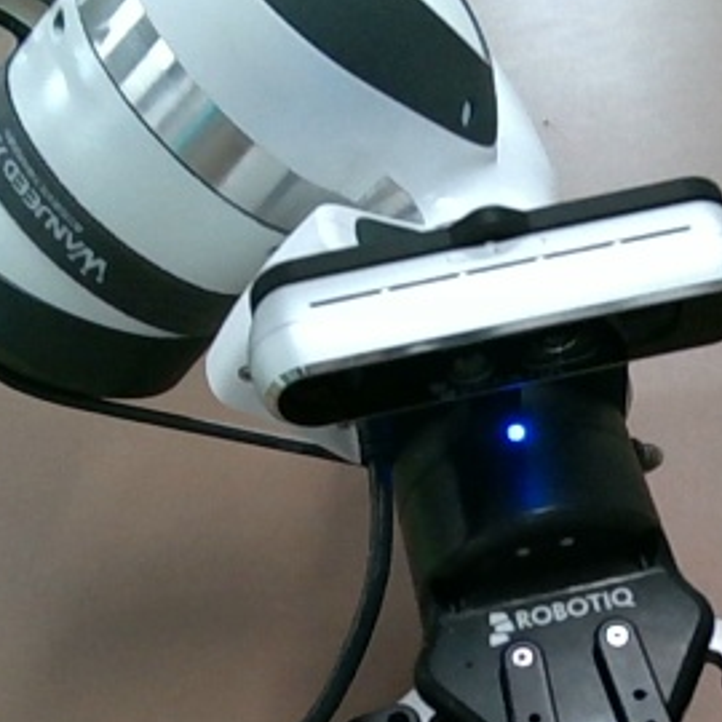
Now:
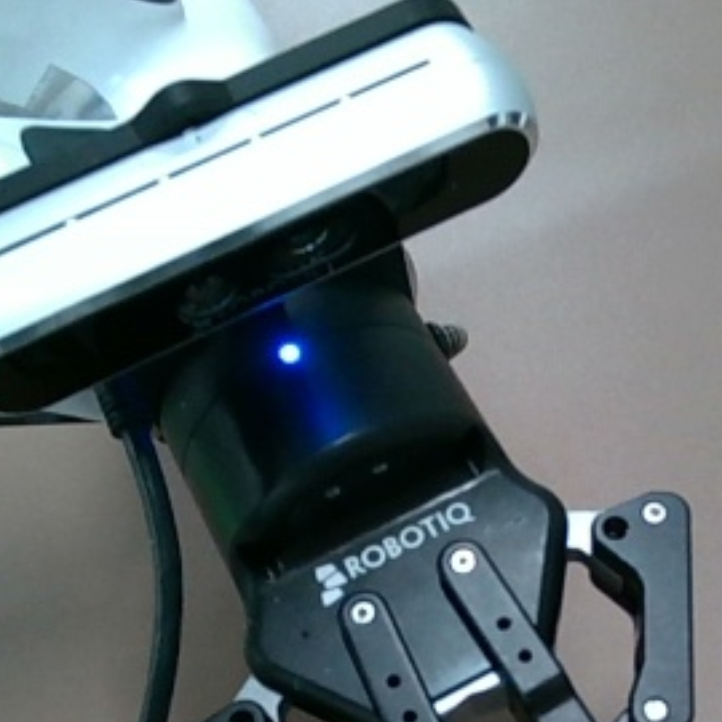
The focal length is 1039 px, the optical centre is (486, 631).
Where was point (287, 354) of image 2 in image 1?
[513, 432]
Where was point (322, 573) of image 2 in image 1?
[494, 618]
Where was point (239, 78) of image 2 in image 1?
[537, 212]
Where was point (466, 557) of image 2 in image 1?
[620, 633]
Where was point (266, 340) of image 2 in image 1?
[498, 418]
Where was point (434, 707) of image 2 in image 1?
out of view
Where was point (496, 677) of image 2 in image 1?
out of view
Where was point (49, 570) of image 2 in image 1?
[240, 577]
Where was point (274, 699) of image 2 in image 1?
[428, 712]
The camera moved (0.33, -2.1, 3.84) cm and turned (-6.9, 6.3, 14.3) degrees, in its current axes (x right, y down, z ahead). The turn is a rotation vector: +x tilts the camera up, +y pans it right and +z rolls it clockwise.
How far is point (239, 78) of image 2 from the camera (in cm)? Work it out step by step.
Same point in image 1: (537, 212)
Lens distortion: small
With the camera's turn undone = (537, 212) rotated by (6.9, -6.3, -14.3) degrees = (295, 71)
Disparity in x = 295 - 239 = 56 px
Pixels from centre = 295 - 486 = -191 px
Depth = (focal length × move right - pixels from centre × move ahead) / disparity = (1039 × 0.33 - (-191) × 3.84) / 56 = (342.87 - (-733.44)) / 56 = 1076.31 / 56 = 19.2 cm
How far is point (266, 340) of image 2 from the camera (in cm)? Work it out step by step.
Same point in image 1: (498, 418)
Lens distortion: small
With the camera's turn undone = (498, 418) rotated by (6.9, -6.3, -14.3) degrees = (312, 301)
Disparity in x = 312 - 266 = 46 px
Pixels from centre = 312 - 486 = -174 px
Depth = (focal length × move right - pixels from centre × move ahead) / disparity = (1039 × 0.33 - (-174) × 3.84) / 46 = (342.87 - (-668.16)) / 46 = 1011.03 / 46 = 22.0 cm
